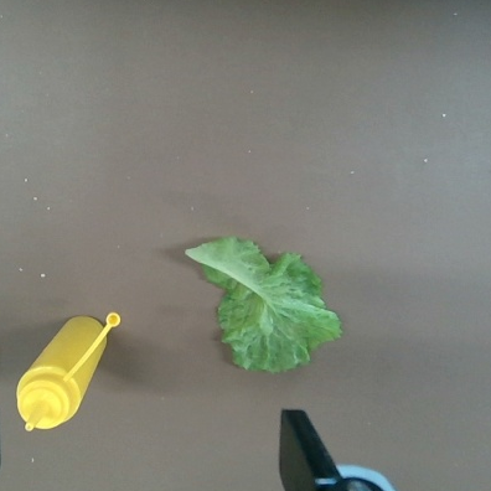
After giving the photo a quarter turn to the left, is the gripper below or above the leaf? Below.
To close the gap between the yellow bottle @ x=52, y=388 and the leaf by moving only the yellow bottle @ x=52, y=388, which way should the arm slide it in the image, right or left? Right.
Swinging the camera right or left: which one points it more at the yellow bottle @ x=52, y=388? Left.
